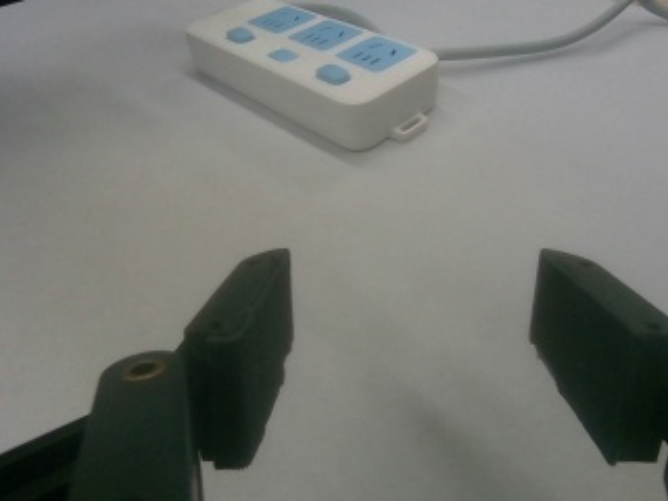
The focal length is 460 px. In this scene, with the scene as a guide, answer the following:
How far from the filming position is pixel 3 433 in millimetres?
157

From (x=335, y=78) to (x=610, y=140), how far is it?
0.485 ft

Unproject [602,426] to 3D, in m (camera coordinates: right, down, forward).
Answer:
(0.045, 0.030, 0.072)

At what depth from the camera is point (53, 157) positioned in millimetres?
265

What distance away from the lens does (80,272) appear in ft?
0.665

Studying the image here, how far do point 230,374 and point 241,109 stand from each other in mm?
239

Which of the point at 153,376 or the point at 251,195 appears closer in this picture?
the point at 153,376

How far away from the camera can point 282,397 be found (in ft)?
0.502

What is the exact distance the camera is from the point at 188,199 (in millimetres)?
229

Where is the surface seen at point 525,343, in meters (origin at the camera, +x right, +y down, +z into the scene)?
(0.068, 0.033, 0.155)

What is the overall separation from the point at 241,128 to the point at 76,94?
5.10 inches

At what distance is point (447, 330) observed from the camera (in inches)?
6.40

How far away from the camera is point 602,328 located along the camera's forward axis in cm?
7.3

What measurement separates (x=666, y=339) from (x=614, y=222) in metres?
0.147

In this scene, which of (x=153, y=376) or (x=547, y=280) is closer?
(x=153, y=376)

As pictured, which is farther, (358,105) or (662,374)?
(358,105)

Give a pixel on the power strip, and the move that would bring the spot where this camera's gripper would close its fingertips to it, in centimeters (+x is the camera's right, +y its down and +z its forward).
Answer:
(318, 67), offset (-2.7, -10.6, 13.6)

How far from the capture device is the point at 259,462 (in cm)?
14.0
